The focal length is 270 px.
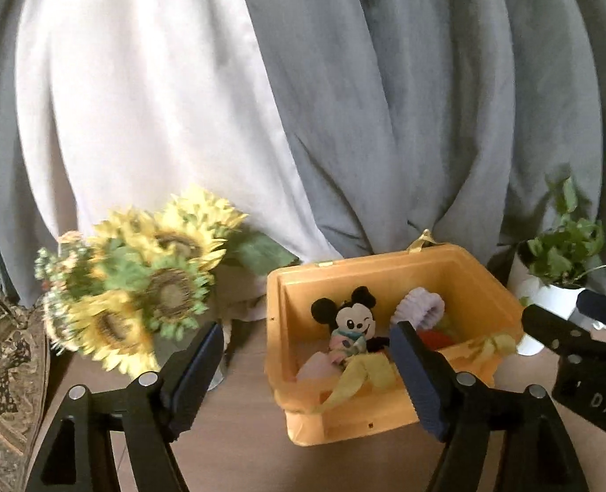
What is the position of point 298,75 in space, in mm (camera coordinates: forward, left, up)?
(302, 7, 219)

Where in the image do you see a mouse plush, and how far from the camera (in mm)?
(351, 320), 333 mm

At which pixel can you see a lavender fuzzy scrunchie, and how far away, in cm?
(421, 306), 34.2 cm

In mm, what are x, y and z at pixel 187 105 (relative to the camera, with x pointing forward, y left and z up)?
(289, 145, 179)

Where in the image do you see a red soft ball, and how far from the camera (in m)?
(435, 340), 0.310 m

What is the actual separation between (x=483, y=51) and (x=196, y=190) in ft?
1.355

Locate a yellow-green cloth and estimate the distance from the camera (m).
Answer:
[354,379], 0.198 m

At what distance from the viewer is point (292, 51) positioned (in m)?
0.283

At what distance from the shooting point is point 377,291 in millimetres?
374

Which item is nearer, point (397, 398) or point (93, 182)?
point (397, 398)

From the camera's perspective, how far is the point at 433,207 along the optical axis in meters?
0.379

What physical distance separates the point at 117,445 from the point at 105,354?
0.686ft

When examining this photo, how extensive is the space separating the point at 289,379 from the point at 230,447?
16.1 cm

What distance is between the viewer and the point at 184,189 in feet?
1.180

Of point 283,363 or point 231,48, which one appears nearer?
point 283,363

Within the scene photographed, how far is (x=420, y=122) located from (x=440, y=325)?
291mm

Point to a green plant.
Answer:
(553, 280)

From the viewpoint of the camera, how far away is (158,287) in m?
0.208

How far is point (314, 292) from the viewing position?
1.190 ft

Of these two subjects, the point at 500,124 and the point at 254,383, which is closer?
the point at 500,124

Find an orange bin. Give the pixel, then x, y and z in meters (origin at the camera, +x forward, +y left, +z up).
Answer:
(380, 421), at (0.268, -0.093, -0.211)

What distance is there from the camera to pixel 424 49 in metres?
0.253

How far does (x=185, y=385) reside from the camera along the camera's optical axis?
7.2cm
